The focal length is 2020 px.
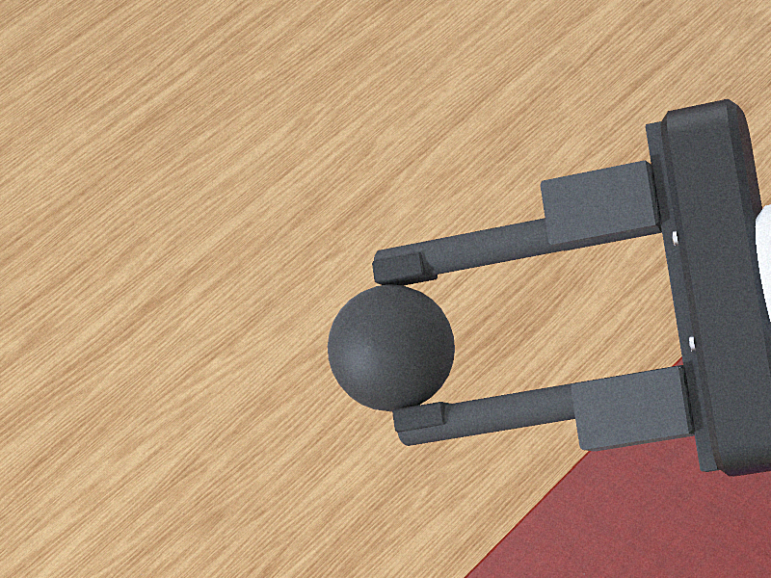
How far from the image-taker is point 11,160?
2169 millimetres

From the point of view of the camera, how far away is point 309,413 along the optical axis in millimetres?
1917

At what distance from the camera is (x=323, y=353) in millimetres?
1968

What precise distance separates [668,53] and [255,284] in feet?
1.820

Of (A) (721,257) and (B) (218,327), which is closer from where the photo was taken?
(A) (721,257)

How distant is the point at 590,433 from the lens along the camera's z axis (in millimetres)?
647

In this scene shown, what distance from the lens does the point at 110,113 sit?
2214mm

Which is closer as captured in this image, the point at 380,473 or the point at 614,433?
the point at 614,433

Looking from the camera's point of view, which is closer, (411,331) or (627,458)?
(411,331)

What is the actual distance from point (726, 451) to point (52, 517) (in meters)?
1.297

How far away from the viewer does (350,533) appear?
182.2 centimetres

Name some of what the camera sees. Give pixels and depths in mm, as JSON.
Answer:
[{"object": "ball", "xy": [390, 348], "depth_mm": 659}]

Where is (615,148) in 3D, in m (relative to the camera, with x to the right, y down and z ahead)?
(0.244, -0.149, 2.145)

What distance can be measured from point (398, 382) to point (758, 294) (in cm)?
12.0

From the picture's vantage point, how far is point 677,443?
3.274 feet

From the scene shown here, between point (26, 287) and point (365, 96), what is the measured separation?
436mm

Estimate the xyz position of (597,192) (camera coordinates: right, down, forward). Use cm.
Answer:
(6.8, -3.1, 65.4)

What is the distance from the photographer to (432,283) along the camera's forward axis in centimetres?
202.4
